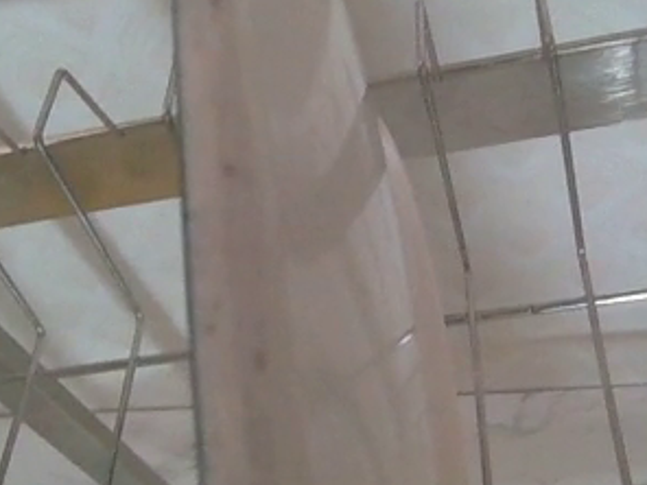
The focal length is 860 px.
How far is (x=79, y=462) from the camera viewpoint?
37.1cm

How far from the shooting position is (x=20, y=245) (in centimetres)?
48.5

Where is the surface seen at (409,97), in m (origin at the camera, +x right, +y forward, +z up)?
(0.023, 0.225, 0.038)

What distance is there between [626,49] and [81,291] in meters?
0.383

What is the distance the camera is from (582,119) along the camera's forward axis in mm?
225

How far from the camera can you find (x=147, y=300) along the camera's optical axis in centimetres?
51.6

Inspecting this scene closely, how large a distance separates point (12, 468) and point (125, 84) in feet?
1.201

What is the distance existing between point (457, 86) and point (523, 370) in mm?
348

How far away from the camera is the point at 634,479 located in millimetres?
493

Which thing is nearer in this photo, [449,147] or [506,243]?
[449,147]

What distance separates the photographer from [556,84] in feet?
0.713

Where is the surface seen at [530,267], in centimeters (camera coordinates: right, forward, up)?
(11.0, 45.1, -1.3)

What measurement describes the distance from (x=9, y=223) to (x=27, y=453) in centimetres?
42.0

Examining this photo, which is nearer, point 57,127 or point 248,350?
point 248,350

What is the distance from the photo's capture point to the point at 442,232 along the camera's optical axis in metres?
0.436

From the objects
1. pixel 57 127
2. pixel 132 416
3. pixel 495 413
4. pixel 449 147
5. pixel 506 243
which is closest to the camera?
pixel 449 147

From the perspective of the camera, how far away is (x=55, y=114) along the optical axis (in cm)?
39.7

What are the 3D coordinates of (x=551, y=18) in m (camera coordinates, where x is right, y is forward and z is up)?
(0.087, 0.322, 0.086)

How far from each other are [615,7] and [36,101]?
0.815 feet

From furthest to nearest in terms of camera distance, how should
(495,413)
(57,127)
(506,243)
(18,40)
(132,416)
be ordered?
(132,416) → (495,413) → (506,243) → (57,127) → (18,40)

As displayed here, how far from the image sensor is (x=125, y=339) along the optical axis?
0.556 m

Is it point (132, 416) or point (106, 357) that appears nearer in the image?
point (106, 357)

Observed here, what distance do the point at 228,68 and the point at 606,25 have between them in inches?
11.50
